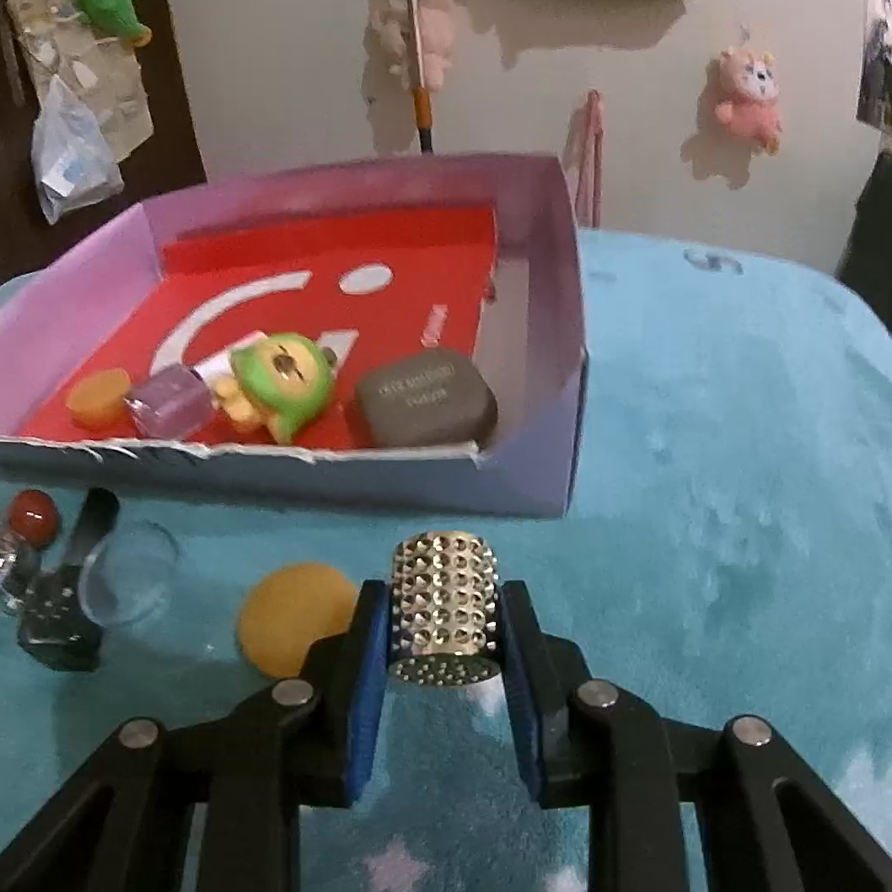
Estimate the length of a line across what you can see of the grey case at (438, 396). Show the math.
Real span ≈ 5.3 cm
Opposite edges: (354, 399), (494, 395)
Span in pixels = sqrt((494 - 354)^2 + (399 - 395)^2) = 140 px
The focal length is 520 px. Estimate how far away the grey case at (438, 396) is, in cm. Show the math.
Depth = focal length * real span / span in pixels = 520 * 5.3 / 140 = 19.7 cm
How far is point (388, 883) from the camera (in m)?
0.098
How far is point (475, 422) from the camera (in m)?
0.182
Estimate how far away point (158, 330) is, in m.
0.291
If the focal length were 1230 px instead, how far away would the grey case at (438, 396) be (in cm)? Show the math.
Depth = focal length * real span / span in pixels = 1230 * 5.3 / 140 = 46.6 cm
